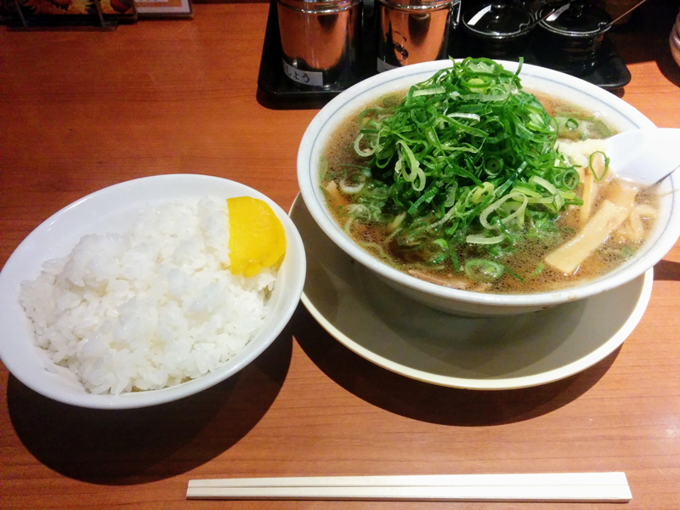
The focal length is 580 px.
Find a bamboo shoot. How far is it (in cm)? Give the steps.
Position in the image: (594, 230)
Endpoints: (557, 269), (634, 189)
Span in pixels = √((634 − 557)² + (269 − 189)²) = 111 px
Real span ≈ 6.0 cm
Distance = focal length × real span / span in pixels = 580 × 6.0 / 111 = 31.4 cm
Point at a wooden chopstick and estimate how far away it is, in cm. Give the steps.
Position in the image: (424, 489)
Endpoints: (186, 492), (628, 489)
Span in pixels = √((628 − 186)² + (492 − 489)²) = 442 px
Real span ≈ 20.2 cm
Distance = focal length × real span / span in pixels = 580 × 20.2 / 442 = 26.5 cm
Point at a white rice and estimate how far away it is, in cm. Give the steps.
Position in the image: (147, 303)
Endpoints: (35, 331), (272, 272)
Span in pixels = √((272 − 35)² + (331 − 272)²) = 244 px
Real span ≈ 12.1 cm
Distance = focal length × real span / span in pixels = 580 × 12.1 / 244 = 28.8 cm
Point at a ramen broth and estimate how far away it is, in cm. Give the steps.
Position in the image: (510, 257)
Endpoints: (329, 206), (643, 237)
Span in pixels = √((643 − 329)² + (237 − 206)²) = 316 px
Real span ≈ 16.8 cm
Distance = focal length × real span / span in pixels = 580 × 16.8 / 316 = 30.8 cm
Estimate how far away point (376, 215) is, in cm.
33.0
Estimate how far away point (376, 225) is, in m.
0.33
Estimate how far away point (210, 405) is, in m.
0.30
